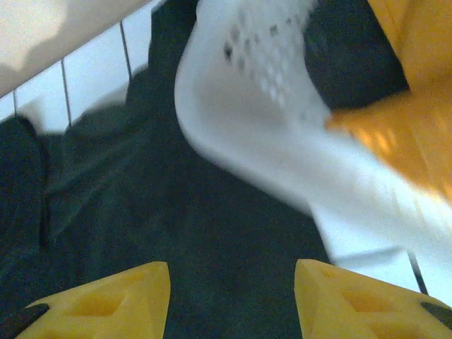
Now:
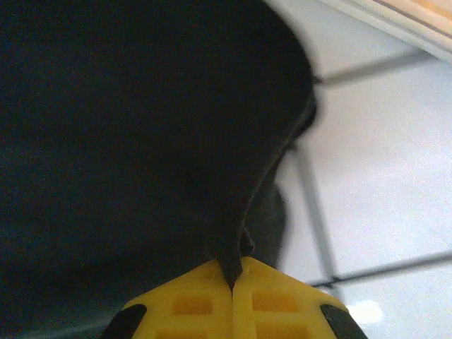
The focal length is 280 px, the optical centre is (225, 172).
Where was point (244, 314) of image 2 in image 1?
on the gripper
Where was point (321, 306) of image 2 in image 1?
on the gripper
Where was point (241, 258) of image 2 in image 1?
on the gripper
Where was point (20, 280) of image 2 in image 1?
out of view
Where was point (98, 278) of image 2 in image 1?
out of view
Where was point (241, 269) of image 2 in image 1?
on the gripper
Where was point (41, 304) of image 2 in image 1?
out of view
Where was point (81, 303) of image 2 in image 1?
out of view
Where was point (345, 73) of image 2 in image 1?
out of view
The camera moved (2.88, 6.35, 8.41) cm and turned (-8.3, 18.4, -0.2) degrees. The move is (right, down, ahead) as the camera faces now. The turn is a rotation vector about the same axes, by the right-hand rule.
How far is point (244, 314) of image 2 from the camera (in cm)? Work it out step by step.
Match in image 1: it moves with the camera, so can't triangulate
Depth by eye: about 5.9 cm
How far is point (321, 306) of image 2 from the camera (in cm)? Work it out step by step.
Match in image 1: it moves with the camera, so can't triangulate
Depth by eye: about 6.1 cm
